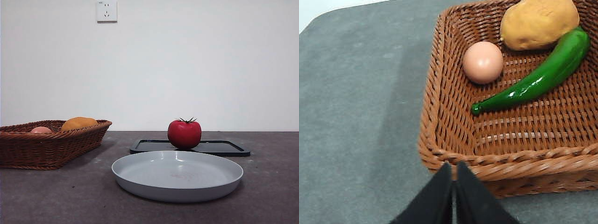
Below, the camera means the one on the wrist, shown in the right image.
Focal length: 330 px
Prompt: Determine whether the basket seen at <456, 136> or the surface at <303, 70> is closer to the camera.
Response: the basket seen at <456, 136>

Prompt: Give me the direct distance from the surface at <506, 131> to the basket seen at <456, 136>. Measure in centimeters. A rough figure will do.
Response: approximately 6 cm

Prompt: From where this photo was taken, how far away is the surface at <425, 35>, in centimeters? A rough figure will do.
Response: approximately 53 cm

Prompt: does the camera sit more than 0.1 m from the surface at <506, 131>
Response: yes

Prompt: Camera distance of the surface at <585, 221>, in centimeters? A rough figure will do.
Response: approximately 23 cm

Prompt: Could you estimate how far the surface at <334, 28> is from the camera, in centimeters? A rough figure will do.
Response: approximately 63 cm

